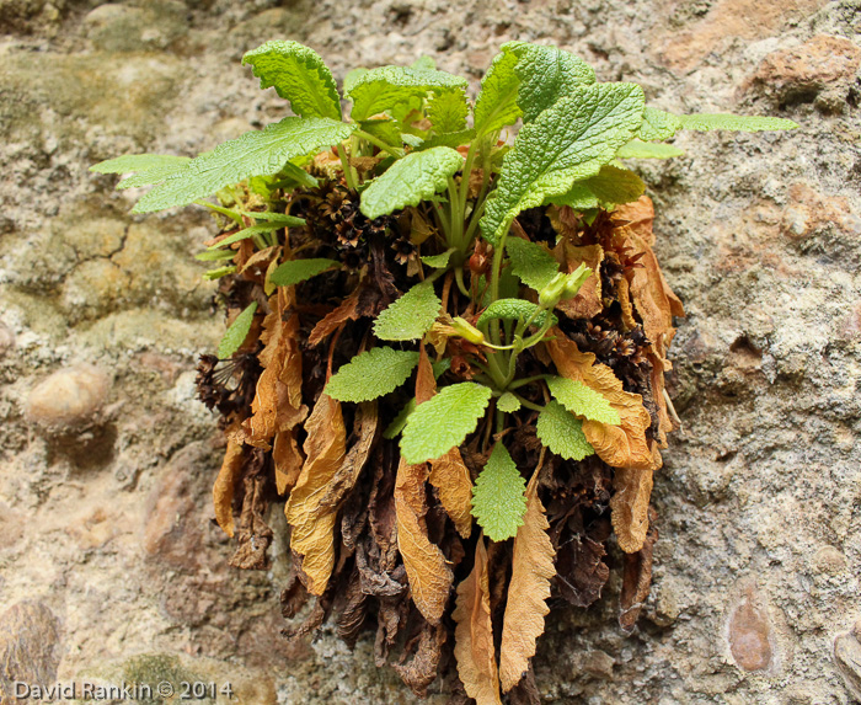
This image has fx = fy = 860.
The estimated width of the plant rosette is 26.7 cm.
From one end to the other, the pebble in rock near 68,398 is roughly 4.5 cm.
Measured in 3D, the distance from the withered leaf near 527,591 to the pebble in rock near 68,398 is 25.0 cm.
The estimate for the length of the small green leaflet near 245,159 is 9.0 cm.
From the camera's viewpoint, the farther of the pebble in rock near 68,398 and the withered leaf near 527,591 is the pebble in rock.
